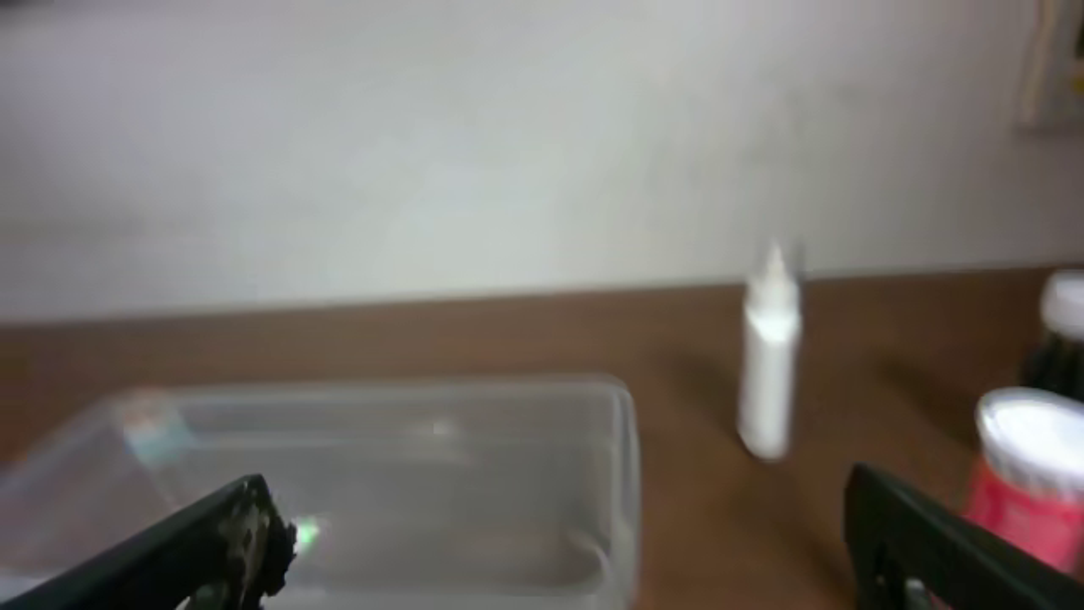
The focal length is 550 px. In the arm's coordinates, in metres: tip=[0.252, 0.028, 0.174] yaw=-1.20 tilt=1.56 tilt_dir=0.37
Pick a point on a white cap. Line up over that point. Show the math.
White cap: at (1025, 458)
Going straight down, the gripper lands: below the image
Offset right in the image ≈ 0.135 m
Offset up in the image ≈ 0.053 m
Image right, in the arm's axes = (cos(yaw), sin(yaw)) = (cos(-1.20), sin(-1.20)) = (0.362, -0.932)
Image up, in the arm's axes = (-sin(yaw), cos(yaw)) = (0.932, 0.362)
Move = offset right × image right + offset up × image up = 0.135 × (0.362, -0.932) + 0.053 × (0.932, 0.362) = (0.098, -0.107) m
Target = tip + move = (0.252, 0.028) + (0.098, -0.107) = (0.350, -0.079) m
Distance to move = √(0.098² + (-0.107)²) = 0.145 m
Already lined up (within 0.02 m)? 0.145 ≥ 0.02, so no
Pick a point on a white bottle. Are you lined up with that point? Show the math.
White bottle: at (769, 354)
Going straight down, the gripper lands: below the image
Offset right in the image ≈ 0.125 m
Offset up in the image ≈ 0.210 m
Image right, in the arm's axes = (cos(yaw), sin(yaw)) = (cos(-1.20), sin(-1.20)) = (0.362, -0.932)
Image up, in the arm's axes = (-sin(yaw), cos(yaw)) = (0.932, 0.362)
Move = offset right × image right + offset up × image up = 0.125 × (0.362, -0.932) + 0.210 × (0.932, 0.362) = (0.241, -0.040) m
Target = tip + move = (0.252, 0.028) + (0.241, -0.040) = (0.493, -0.012) m
Distance to move = √(0.241² + (-0.040)²) = 0.244 m
Lined up (within 0.02 m)? 0.244 ≥ 0.02, so no
